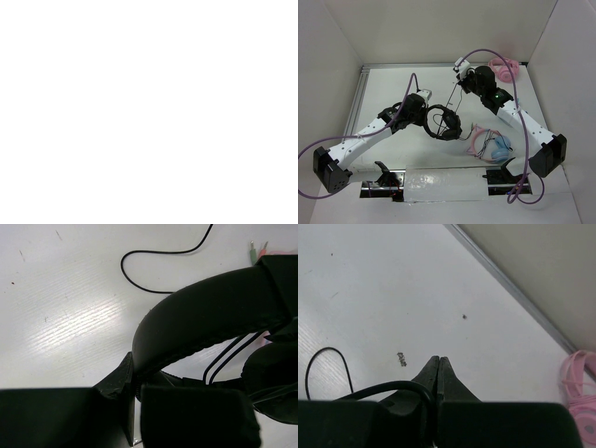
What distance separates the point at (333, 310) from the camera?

About 418 mm

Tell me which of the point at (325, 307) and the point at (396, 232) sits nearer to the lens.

The point at (325, 307)

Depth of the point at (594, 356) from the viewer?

About 546 mm

